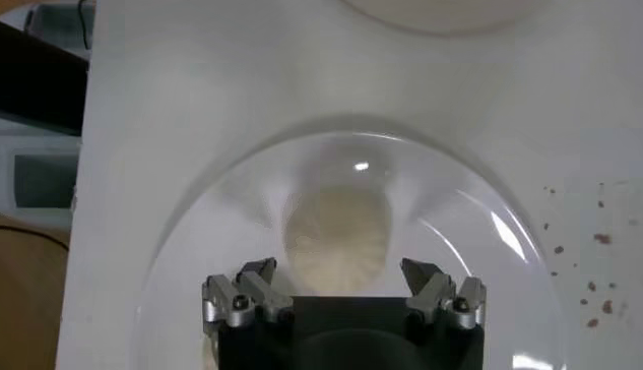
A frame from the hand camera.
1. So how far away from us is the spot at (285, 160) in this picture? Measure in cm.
approximately 25.8 cm
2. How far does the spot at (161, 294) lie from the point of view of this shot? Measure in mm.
approximately 246 mm
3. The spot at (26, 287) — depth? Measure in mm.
approximately 962 mm
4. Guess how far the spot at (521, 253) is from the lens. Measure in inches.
approximately 10.3 in
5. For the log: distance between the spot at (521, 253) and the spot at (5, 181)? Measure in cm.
approximately 100.8 cm
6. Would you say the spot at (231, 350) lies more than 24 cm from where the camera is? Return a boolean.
false
